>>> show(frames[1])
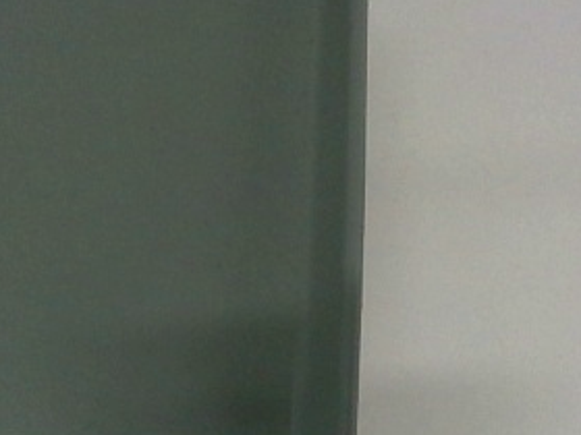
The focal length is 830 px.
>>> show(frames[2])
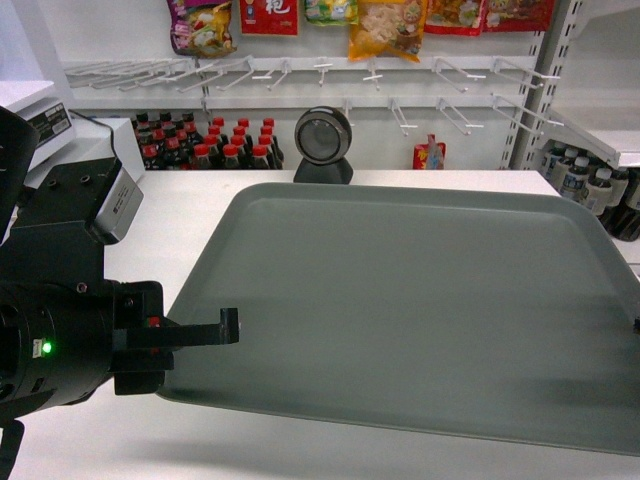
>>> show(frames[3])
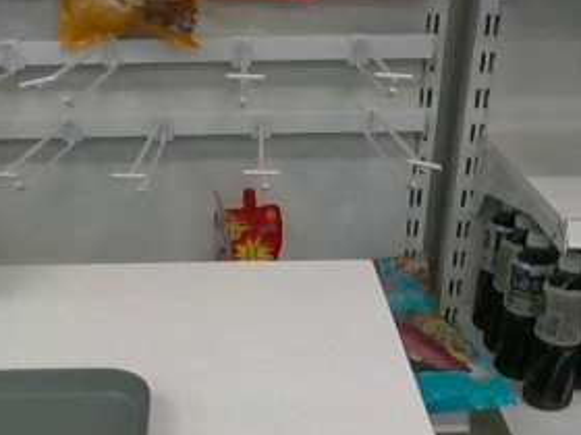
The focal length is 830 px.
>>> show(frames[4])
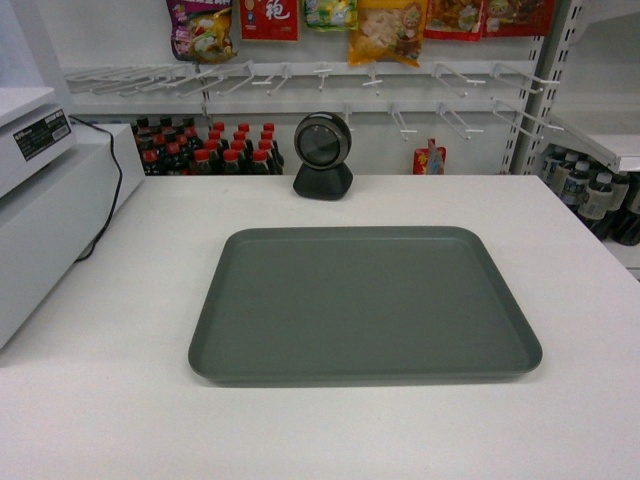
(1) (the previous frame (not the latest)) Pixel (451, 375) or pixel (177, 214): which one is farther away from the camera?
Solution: pixel (177, 214)
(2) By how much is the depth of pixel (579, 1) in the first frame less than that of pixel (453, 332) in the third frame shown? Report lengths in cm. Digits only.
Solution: 77.7
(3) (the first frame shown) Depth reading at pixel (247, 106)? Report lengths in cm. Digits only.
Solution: 13.3
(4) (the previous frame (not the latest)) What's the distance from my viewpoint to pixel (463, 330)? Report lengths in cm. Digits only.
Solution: 124.4
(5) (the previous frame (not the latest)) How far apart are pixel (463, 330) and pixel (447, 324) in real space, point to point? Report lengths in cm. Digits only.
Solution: 19.2
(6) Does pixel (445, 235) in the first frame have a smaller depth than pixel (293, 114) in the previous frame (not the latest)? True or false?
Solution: true
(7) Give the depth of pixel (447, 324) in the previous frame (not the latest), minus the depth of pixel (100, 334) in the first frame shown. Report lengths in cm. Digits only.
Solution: 94.6
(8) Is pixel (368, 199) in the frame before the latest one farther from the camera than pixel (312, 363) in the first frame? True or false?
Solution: true
